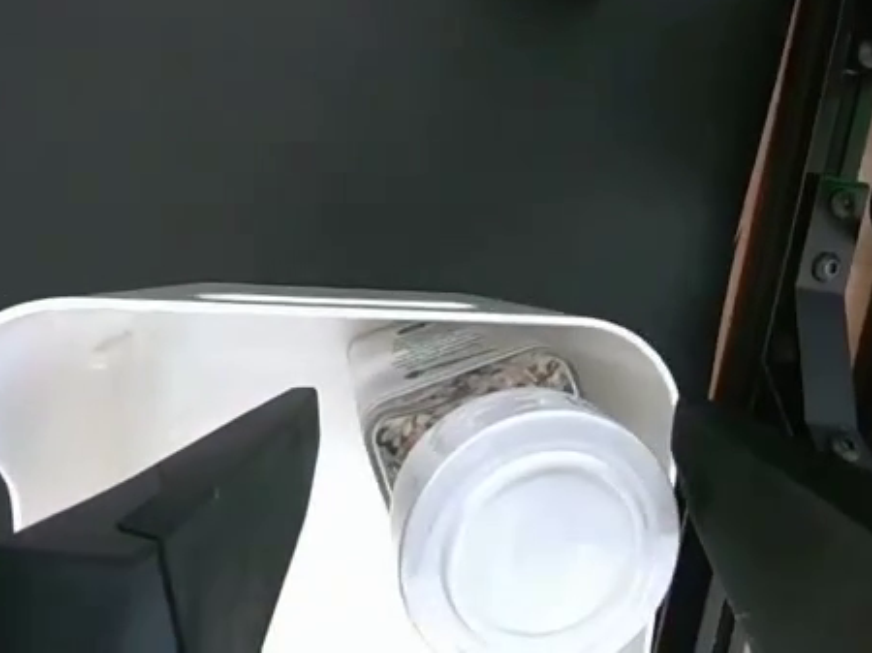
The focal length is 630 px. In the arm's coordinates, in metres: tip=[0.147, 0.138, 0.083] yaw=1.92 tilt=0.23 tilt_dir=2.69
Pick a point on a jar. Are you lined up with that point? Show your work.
Jar: pixel (528, 508)
Going straight down, the gripper lands at: (502, 414)
Offset right in the image ~ -0.001 m
Offset up in the image ~ -0.007 m
Image right, in the arm's axes = (cos(yaw), sin(yaw)) = (cos(1.92), sin(1.92)) = (-0.342, 0.940)
Image up, in the arm's axes = (-sin(yaw), cos(yaw)) = (-0.940, -0.342)
Move = offset right * image right + offset up * image up = -0.001 * (-0.342, 0.940) + (-0.007) * (-0.940, -0.342) = (0.007, 0.001) m
Goal = tip + move = (0.147, 0.138) + (0.007, 0.001) = (0.154, 0.139) m
Distance to move = sqrt(0.007**2 + 0.001**2) = 0.007 m
Lined up (within 0.02 m)? 0.007 < 0.02, so yes
